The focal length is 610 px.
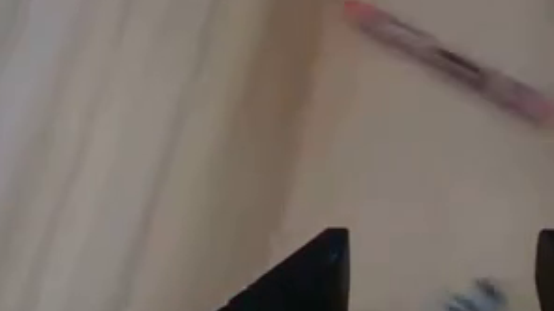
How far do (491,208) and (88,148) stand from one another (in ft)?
0.510

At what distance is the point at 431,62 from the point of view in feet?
0.703

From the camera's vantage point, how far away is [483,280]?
0.578 feet

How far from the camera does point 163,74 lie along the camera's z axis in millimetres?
255

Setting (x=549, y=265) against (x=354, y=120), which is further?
(x=354, y=120)

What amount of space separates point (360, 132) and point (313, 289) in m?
0.138

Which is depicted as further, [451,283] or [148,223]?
[148,223]

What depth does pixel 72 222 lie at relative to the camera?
0.788ft

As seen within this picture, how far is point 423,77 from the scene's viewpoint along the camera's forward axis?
0.213 m

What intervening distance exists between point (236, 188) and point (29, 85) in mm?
112

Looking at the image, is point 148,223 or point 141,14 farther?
point 141,14

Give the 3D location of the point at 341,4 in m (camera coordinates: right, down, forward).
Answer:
(0.026, -0.059, 0.239)

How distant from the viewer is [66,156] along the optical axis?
254 mm

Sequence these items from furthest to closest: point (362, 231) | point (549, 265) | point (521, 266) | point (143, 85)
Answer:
1. point (143, 85)
2. point (362, 231)
3. point (521, 266)
4. point (549, 265)

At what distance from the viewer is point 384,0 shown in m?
0.232

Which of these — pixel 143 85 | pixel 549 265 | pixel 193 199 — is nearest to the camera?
pixel 549 265

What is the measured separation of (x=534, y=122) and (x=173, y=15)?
6.11 inches

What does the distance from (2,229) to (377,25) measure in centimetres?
16.1

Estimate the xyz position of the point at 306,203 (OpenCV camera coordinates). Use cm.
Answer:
(1.1, 1.6, 21.0)

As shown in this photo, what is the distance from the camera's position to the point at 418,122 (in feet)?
0.679

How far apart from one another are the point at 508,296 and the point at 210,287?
9.8 cm

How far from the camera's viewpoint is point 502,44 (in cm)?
20.7

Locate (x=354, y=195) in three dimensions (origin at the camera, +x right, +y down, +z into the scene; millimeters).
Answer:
(27, 14, 204)
